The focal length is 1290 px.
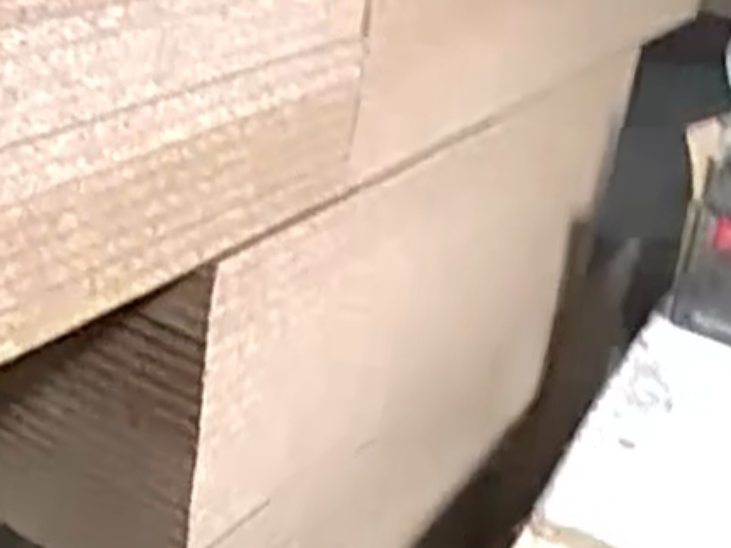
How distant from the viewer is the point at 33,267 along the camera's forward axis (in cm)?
68.9

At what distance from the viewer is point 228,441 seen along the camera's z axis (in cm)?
93.2

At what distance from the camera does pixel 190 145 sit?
2.490 feet

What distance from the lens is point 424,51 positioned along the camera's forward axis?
3.316 ft

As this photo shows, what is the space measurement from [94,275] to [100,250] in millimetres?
18

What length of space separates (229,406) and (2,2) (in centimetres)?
38.4

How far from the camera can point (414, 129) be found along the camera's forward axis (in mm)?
1083

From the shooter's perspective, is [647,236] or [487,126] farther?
[647,236]

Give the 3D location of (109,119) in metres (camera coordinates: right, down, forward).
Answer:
(-0.139, -0.084, 0.697)

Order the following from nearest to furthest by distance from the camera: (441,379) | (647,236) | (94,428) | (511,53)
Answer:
1. (94,428)
2. (511,53)
3. (441,379)
4. (647,236)

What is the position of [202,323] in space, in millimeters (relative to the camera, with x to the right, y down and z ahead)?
(-107, 32, 849)

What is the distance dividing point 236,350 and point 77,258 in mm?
191

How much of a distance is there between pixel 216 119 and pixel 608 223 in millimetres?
823

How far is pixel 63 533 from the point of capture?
3.276 ft

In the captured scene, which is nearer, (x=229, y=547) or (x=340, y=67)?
(x=340, y=67)

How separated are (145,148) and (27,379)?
0.309 meters

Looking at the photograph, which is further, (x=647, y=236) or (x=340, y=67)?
(x=647, y=236)

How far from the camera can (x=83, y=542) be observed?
995 millimetres

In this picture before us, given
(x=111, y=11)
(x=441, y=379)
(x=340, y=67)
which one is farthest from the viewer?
(x=441, y=379)

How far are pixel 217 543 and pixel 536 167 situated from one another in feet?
1.488

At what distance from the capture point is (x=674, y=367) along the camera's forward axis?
1267 millimetres

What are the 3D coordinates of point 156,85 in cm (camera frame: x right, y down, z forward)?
(-11.7, -10.6, 71.9)

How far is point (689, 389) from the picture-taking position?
1.253m
